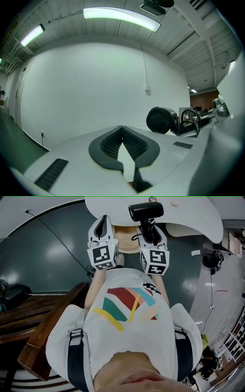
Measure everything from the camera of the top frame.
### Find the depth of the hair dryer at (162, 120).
0.153 m

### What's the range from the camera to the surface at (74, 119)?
0.568 m

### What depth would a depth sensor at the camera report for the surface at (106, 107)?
0.685 m

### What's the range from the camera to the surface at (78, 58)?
0.681 m

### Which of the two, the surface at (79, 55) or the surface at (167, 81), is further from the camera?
the surface at (167, 81)

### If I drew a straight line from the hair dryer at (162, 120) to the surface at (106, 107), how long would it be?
0.618 m

